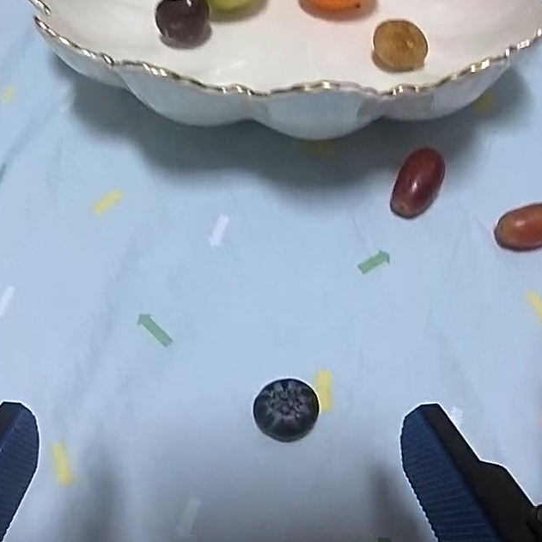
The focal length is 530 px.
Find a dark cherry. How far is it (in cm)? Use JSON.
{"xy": [183, 19], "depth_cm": 26.0}
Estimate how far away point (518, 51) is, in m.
0.183
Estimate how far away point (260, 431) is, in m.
0.178
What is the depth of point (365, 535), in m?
0.155
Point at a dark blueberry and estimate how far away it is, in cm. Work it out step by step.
Pixel: (283, 406)
Opposite edges: (265, 433), (307, 385)
Apparent size = sqrt((307 - 265)**2 + (433 - 385)**2) = 64 px
Physical size ~ 2.1 cm
Depth = focal length * physical size / apparent size = 530 * 2.1 / 64 = 17.4 cm
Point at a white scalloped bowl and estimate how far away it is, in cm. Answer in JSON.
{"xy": [293, 70], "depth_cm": 25.6}
